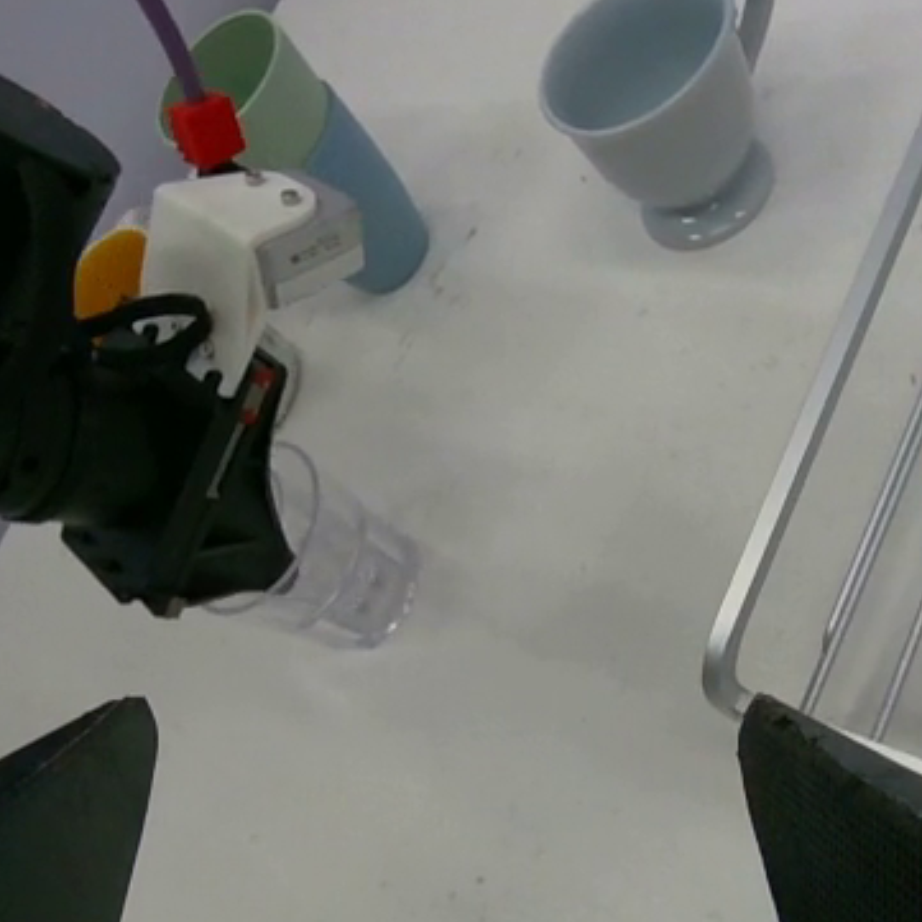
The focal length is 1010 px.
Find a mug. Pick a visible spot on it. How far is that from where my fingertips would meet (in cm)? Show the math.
Where the fingertips would meet: pixel (439, 703), depth ≈ 14.9 cm
Mug: pixel (647, 75), depth ≈ 44.8 cm
Ahead = object depth - fingertip depth = 44.8 - 14.9 = 29.9 cm
Right of the fingertips ≈ 9.0 cm
Down from the fingertips ≈ -24.6 cm
Straight-line distance = sqrt(ahead^2 + right^2 + down^2) = sqrt(29.9^2 + 9.0^2 + (-24.6)^2) = 39.8 cm
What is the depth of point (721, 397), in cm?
44.4
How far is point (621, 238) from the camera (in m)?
0.505
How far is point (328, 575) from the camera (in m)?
0.446
